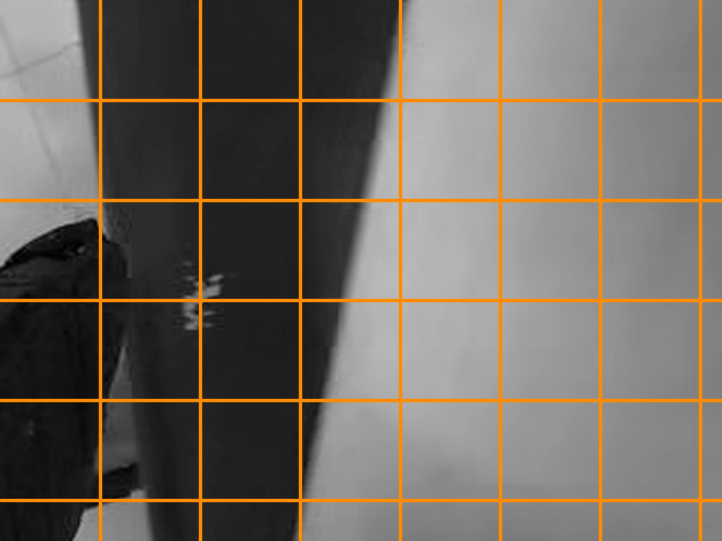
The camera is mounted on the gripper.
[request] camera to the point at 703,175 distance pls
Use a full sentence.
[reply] The point at 703,175 has a depth from the camera of 0.051 m.
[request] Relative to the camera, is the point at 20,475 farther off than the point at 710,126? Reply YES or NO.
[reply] YES
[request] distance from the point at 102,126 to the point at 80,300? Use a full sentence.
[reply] The actual distance between the point at 102,126 and the point at 80,300 is close to 0.094 m.
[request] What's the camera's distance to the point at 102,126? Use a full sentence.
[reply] The point at 102,126 is at a depth of 0.175 m.
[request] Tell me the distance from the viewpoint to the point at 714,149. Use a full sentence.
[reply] The point at 714,149 appears at a camera distance of 0.050 m.
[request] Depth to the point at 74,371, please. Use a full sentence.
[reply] The distance from the camera to the point at 74,371 is 0.088 m.
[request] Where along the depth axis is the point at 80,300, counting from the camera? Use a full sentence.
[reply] The z-distance from the camera to the point at 80,300 is 0.091 m.
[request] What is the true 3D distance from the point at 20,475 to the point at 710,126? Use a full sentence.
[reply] The real-world distance between the point at 20,475 and the point at 710,126 is approximately 0.061 m.
